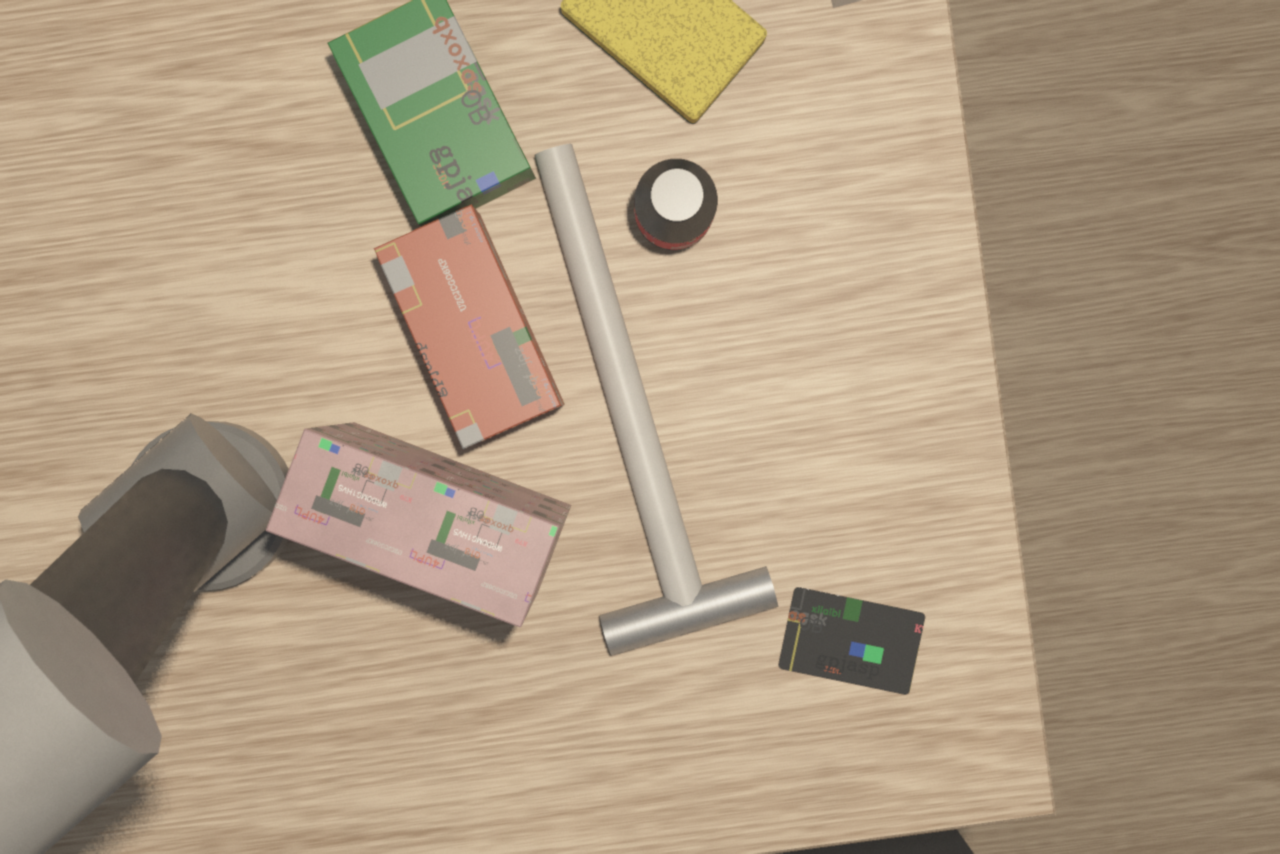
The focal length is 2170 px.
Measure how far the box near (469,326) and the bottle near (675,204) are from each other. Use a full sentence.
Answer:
The estimated distance from the bottle near (675,204) to the box near (469,326) is 0.15 meters.
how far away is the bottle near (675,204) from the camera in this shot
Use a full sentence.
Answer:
The range from the camera to the bottle near (675,204) is 1.26 meters.
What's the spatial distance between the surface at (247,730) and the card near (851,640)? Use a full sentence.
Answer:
The Euclidean distance from the surface at (247,730) to the card near (851,640) measures 0.39 meters.
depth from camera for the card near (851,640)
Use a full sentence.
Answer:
In camera coordinates, the card near (851,640) has a depth of 1.38 meters.
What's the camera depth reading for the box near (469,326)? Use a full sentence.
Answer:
The z-distance from the camera to the box near (469,326) is 1.31 meters.
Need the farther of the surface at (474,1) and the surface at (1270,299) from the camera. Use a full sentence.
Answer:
Between the surface at (474,1) and the surface at (1270,299), the greater distance from the camera belongs to the surface at (1270,299).
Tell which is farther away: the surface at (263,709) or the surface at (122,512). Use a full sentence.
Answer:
Looking at the surface at (263,709) and the surface at (122,512), the one further back is the surface at (263,709).
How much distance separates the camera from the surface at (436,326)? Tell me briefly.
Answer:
The surface at (436,326) is at a depth of 1.31 meters.
